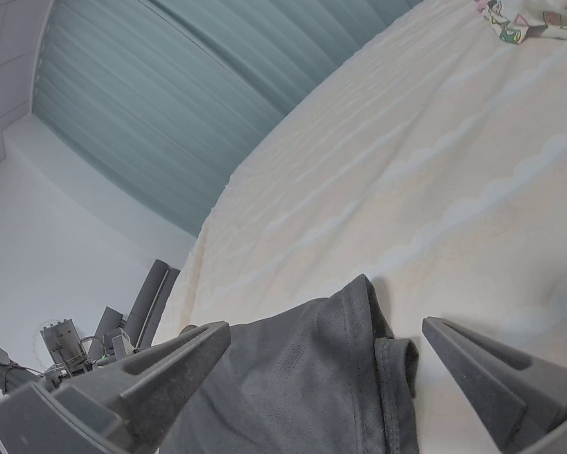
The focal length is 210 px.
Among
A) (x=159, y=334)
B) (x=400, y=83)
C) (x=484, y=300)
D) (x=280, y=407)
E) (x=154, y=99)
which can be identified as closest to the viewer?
(x=484, y=300)

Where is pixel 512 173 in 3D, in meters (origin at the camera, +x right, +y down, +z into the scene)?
(0.141, -0.033, 0.082)

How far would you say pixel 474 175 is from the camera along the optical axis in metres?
0.107

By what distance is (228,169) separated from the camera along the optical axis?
70.16 inches

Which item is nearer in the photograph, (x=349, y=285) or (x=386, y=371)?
(x=386, y=371)

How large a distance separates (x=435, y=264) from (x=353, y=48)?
4.863 ft

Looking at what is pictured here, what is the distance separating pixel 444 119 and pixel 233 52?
1.499m

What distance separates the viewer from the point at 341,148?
0.977 feet

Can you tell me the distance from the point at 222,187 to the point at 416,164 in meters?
1.911

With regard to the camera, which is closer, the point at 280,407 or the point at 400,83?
the point at 280,407

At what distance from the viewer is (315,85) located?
1.219 meters

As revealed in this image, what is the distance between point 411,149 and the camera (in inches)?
6.64

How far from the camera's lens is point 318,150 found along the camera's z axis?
14.73 inches

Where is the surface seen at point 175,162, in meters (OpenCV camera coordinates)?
(-0.976, -0.559, 1.781)

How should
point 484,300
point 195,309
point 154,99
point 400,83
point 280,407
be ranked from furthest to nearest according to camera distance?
point 154,99 → point 195,309 → point 400,83 → point 280,407 → point 484,300

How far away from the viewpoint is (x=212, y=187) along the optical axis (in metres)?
1.928

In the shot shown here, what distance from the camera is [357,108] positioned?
0.347 metres

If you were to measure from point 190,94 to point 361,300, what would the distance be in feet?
5.797

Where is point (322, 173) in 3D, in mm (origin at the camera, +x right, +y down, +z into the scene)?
(56, -79, 302)

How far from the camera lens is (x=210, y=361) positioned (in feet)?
0.257

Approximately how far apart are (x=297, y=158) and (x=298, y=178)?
3.99 inches

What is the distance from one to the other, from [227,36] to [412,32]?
1202mm

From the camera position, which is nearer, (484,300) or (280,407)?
(484,300)
